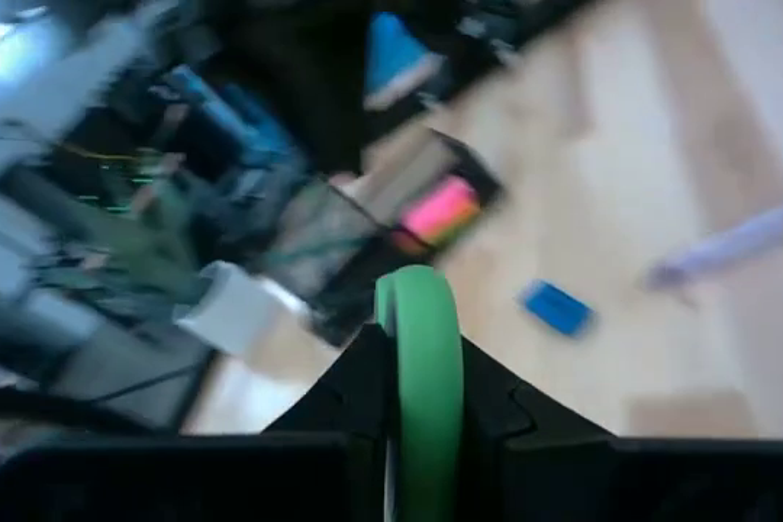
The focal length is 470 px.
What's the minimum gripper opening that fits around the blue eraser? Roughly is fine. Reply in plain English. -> Around 23 mm across.
